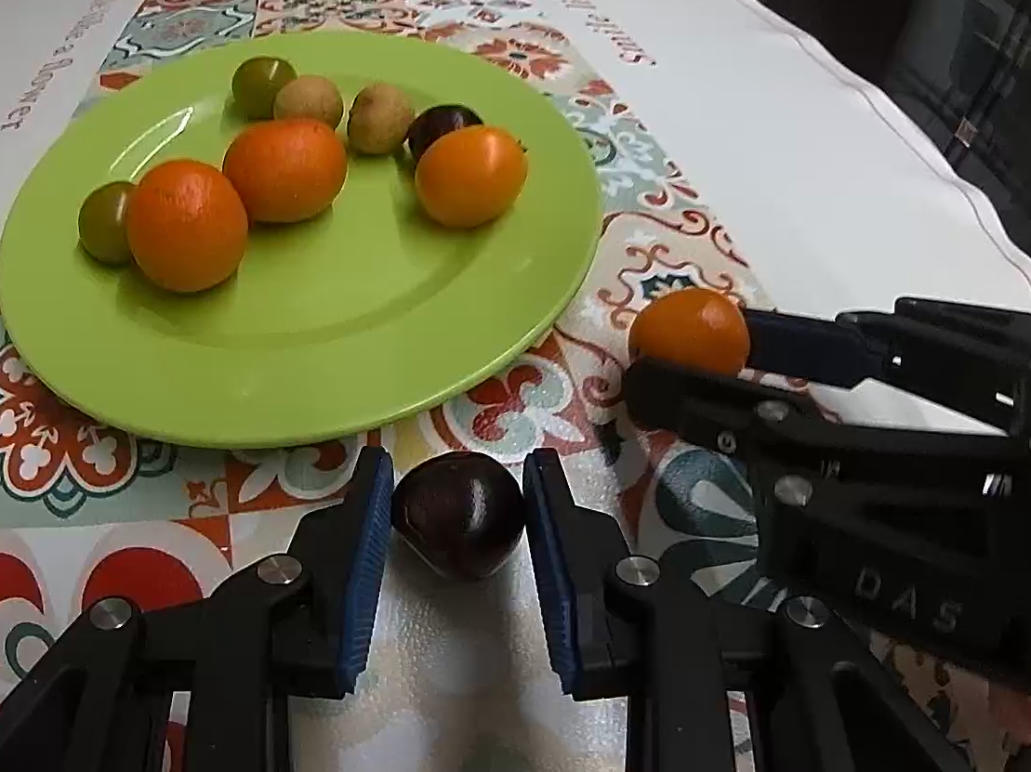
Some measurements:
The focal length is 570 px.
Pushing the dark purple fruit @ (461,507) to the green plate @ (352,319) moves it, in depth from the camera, farther
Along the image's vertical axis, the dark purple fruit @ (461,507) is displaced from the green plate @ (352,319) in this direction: down.
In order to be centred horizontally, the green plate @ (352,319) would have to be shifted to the right.
